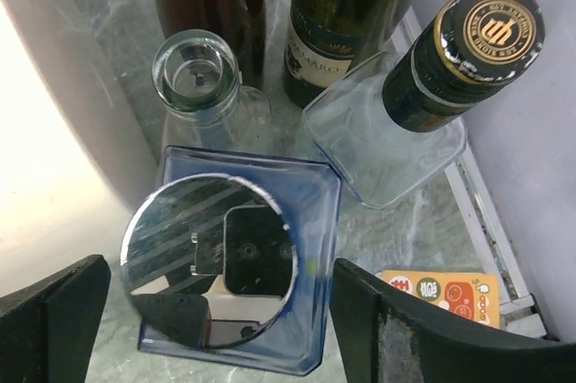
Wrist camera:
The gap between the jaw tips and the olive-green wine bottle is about 0.17 m.
